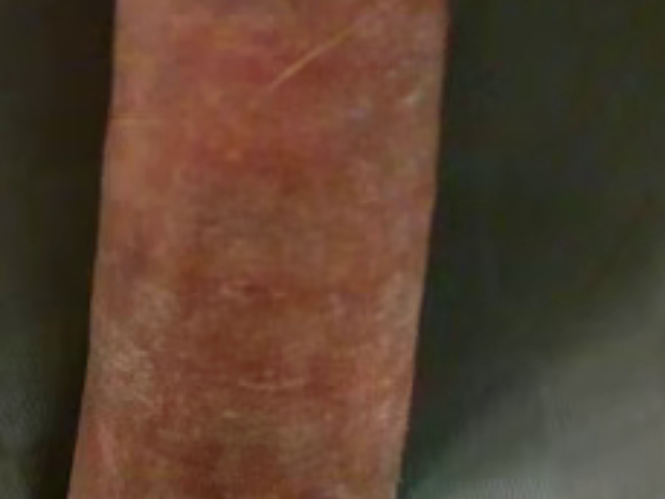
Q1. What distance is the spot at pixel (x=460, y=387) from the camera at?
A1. 96 millimetres

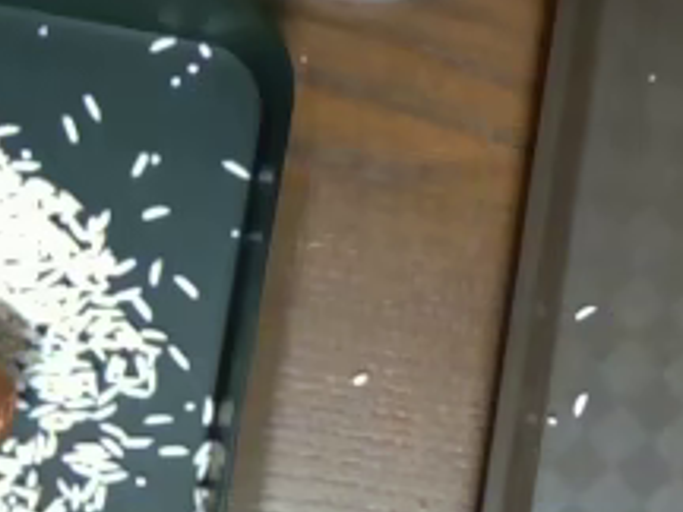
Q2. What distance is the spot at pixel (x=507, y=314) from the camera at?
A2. 266 millimetres

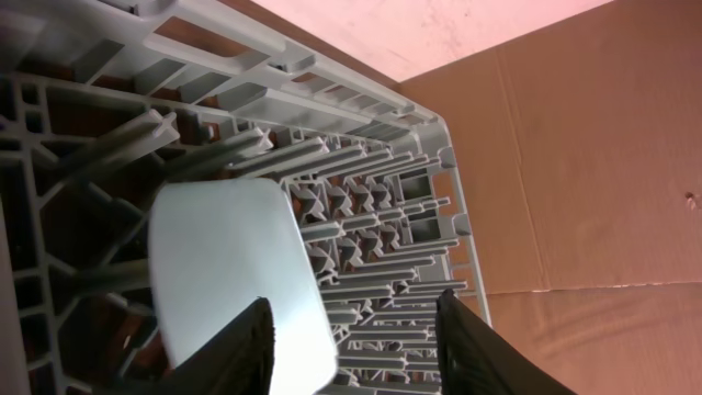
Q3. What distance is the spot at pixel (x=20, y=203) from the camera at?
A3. 155 millimetres

